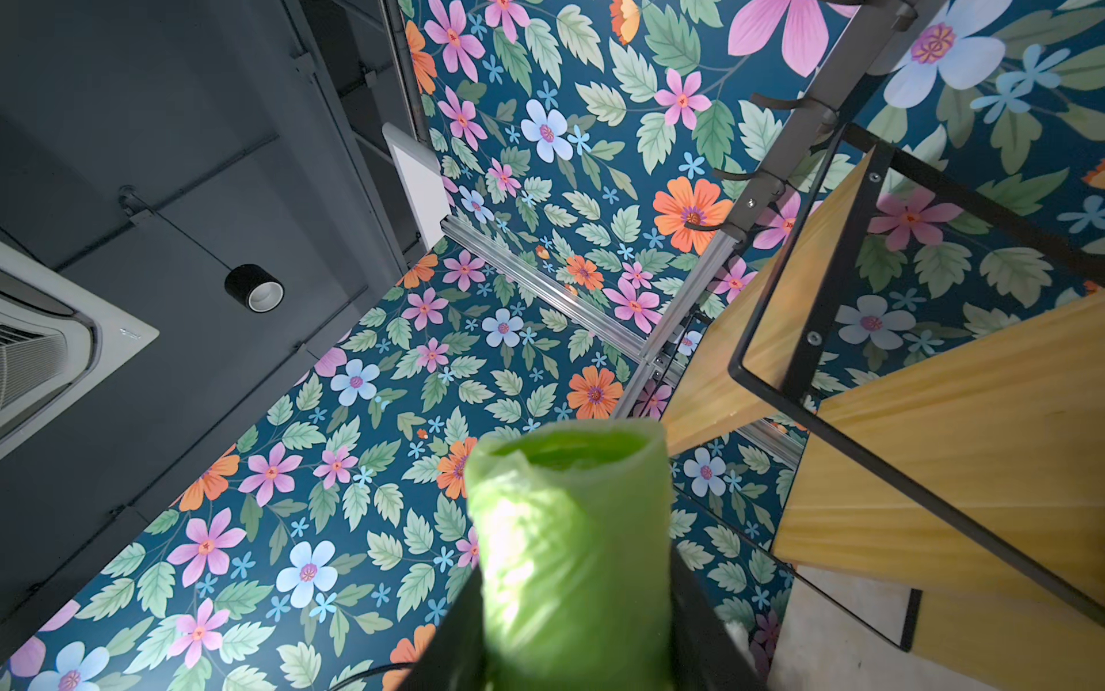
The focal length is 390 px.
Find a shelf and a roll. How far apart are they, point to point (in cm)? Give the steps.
Shelf: pixel (957, 431), depth ≈ 29.6 cm
Roll: pixel (568, 526), depth ≈ 6.4 cm
Gap in the image plane ≈ 29.9 cm
Depth gap = 29.6 − 6.4 = 23.2 cm
Total distance = √(gap in the image plane² + depth gap²) = √(29.9² + 23.2²) = 37.8 cm
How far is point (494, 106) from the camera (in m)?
0.58
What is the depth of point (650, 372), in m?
0.78
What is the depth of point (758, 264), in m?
0.55
